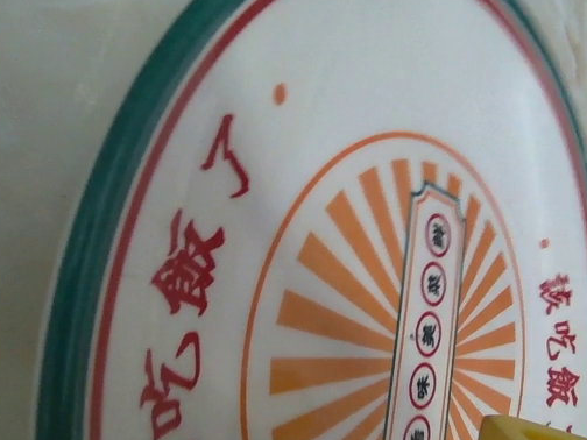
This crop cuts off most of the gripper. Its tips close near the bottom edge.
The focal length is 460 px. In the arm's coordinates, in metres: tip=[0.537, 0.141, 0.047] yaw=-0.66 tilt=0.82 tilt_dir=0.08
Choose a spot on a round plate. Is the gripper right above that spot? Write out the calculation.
Round plate: pixel (332, 260)
Where the gripper would land: (277, 414)
Gap right in the picture: about 0.018 m
Gap up in the picture: about 0.039 m
Picture right, in the arm's axes = (cos(yaw), sin(yaw)) = (cos(-0.66), sin(-0.66)) = (0.790, -0.613)
Picture up, in the arm's axes = (-sin(yaw), cos(yaw)) = (0.613, 0.790)
Move = gap right * picture right + gap up * picture up = 0.018 * (0.790, -0.613) + 0.039 * (0.613, 0.790) = (0.038, 0.020) m
Target = tip + move = (0.537, 0.141) + (0.038, 0.020) = (0.575, 0.161) m
Distance to move = sqrt(0.038^2 + 0.020^2) = 0.043 m
Lined up (within 0.02 m)? 0.043 >= 0.02, so no
